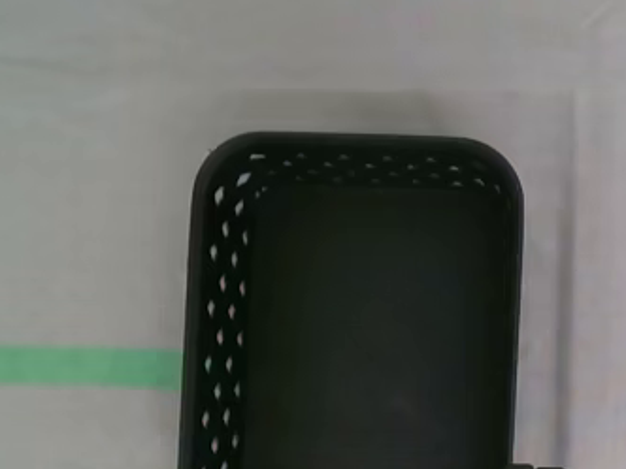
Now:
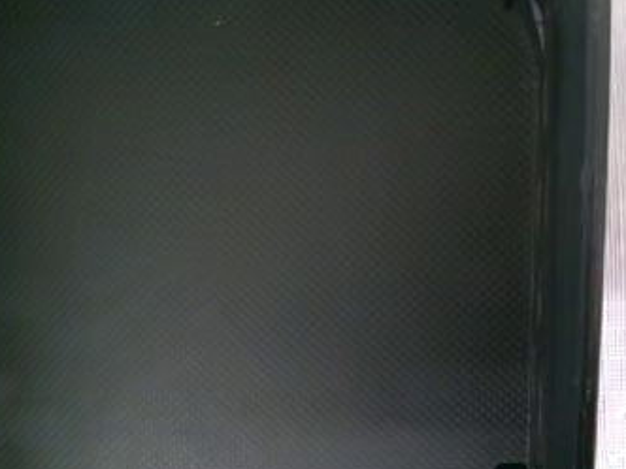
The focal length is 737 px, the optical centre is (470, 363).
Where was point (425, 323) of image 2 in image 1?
[449, 291]
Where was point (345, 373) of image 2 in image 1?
[408, 313]
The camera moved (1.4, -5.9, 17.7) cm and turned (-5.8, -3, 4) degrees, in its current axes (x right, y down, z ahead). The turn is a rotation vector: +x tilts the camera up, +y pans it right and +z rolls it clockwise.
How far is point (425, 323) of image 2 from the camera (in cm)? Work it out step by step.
Same point in image 1: (449, 291)
Lens distortion: small
Without the rotation = (449, 291) rotated by (5.8, 3, -4) degrees = (480, 215)
Shift in y = 215 - 323 = -108 px
Pixels from centre = 215 - 363 = -148 px
Depth = (focal length * move down - pixels from centre * move ahead) / shift = (737 * (-5.9) - (-148) * 17.7) / (-108) = (-4348.3 - (-2619.6)) / (-108) = -1728.7 / (-108) = 16.0 cm
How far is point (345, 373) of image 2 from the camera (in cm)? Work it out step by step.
Same point in image 1: (408, 313)
Lens distortion: small
Without the rotation = (408, 313) rotated by (5.8, 3, -4) degrees = (440, 241)
Shift in y = 241 - 373 = -132 px
Pixels from centre = 241 - 363 = -122 px
Depth = (focal length * move down - pixels from centre * move ahead) / shift = (737 * (-5.9) - (-122) * 17.7) / (-132) = (-4348.3 - (-2159.4)) / (-132) = -2188.9 / (-132) = 16.6 cm
